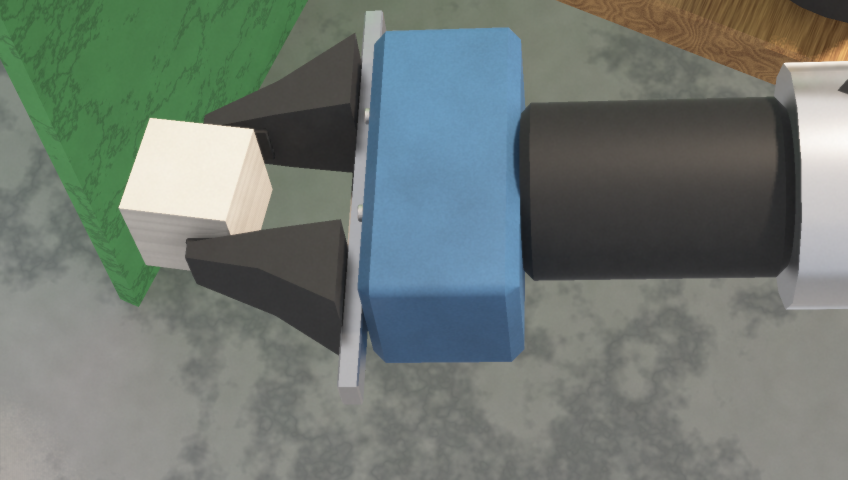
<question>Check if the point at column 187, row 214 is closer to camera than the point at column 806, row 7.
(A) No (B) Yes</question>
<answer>(B)</answer>
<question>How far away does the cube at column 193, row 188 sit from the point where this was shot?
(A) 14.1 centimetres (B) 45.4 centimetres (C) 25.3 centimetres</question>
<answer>(B)</answer>
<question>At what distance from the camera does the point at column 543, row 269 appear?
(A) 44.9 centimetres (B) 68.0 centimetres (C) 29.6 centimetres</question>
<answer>(A)</answer>
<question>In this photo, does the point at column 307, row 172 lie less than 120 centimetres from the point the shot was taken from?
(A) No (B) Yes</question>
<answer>(A)</answer>
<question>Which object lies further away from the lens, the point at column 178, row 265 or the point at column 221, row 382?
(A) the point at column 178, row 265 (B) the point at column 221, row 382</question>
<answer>(B)</answer>
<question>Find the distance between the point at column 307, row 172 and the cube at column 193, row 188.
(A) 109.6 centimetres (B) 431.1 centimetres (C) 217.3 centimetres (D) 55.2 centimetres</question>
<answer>(A)</answer>
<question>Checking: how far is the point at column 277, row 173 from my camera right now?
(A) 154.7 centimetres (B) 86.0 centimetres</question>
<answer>(A)</answer>
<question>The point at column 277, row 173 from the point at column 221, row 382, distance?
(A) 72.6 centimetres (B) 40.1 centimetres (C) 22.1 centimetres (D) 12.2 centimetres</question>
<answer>(C)</answer>
